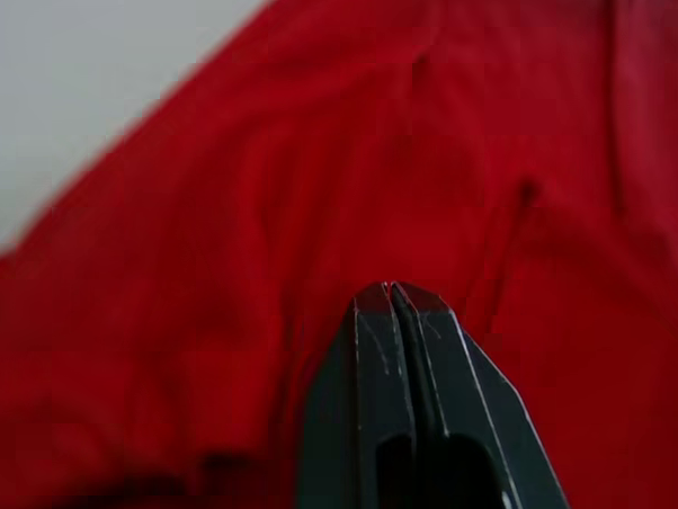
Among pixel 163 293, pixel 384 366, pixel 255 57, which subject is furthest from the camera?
pixel 255 57

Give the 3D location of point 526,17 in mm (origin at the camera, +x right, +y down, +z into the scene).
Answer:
(74, -94, 175)

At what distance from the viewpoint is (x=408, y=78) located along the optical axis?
14.2cm

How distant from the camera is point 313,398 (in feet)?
0.202

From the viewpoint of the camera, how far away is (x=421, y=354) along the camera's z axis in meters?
0.066

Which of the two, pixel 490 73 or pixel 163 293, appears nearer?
pixel 163 293

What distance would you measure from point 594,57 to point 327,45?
11.1cm

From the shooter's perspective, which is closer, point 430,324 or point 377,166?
point 430,324

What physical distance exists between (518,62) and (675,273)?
3.60 inches

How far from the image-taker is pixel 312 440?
5.6 cm

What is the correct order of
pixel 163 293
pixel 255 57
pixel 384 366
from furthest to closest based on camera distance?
1. pixel 255 57
2. pixel 163 293
3. pixel 384 366

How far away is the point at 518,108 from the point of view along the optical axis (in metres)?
0.152

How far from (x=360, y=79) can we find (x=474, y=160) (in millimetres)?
43

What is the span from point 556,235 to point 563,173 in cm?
2.8

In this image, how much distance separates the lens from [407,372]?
6.5cm

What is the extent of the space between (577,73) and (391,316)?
0.149 metres

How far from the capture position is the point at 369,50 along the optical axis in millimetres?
143

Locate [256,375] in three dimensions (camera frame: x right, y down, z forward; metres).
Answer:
(-0.015, 0.022, 0.080)

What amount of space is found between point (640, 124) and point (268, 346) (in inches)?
6.14

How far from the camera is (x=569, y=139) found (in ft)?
0.490

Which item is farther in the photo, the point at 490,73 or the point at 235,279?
the point at 490,73

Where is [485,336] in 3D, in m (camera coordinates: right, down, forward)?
(0.034, 0.019, 0.104)

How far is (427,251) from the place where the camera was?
0.365 feet
